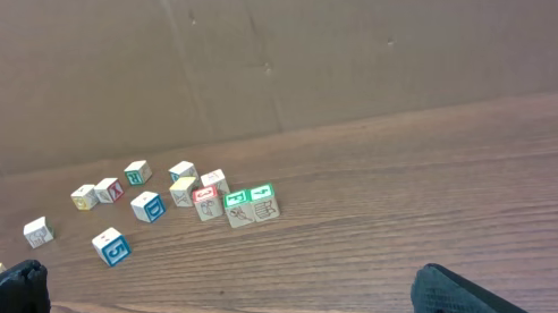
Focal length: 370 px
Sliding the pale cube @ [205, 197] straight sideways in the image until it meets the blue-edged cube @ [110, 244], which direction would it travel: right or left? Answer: left
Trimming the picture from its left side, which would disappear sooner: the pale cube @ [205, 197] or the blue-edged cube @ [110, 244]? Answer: the blue-edged cube
